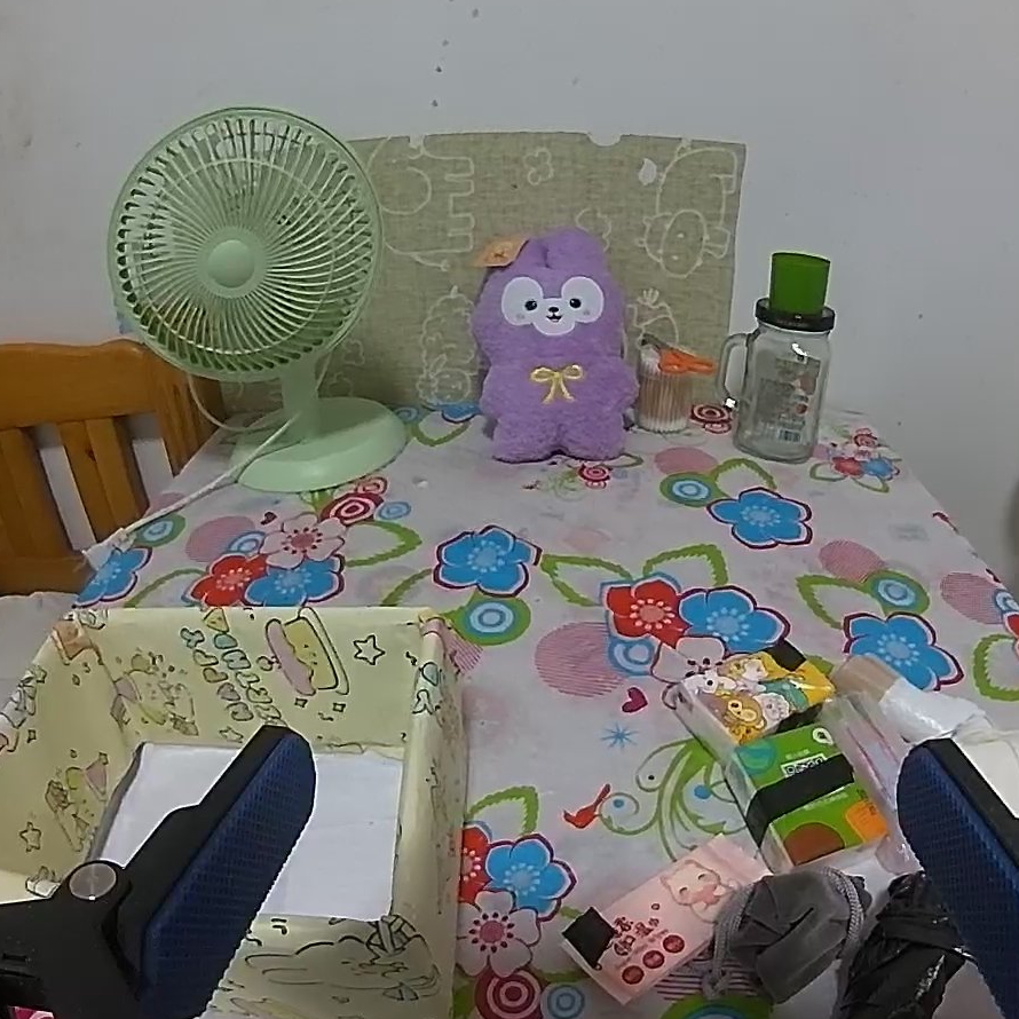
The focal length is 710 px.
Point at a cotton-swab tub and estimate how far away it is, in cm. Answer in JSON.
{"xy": [669, 390], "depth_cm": 65.8}
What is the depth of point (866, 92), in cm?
57.8
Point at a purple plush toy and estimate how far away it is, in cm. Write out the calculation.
Position in the image: (554, 350)
Opposite edges: (484, 355), (623, 339)
Size in pixels = √((623 - 484)² + (355 - 339)²) = 140 px
Actual size ≈ 12.6 cm
Depth = focal length · actual size / size in pixels = 710 · 12.6 / 140 = 63.9 cm
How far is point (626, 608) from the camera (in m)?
0.45
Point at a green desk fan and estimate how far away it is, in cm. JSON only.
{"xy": [251, 282], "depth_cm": 42.8}
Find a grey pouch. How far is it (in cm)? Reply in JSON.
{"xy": [795, 923], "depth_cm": 22.6}
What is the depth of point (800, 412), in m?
0.60
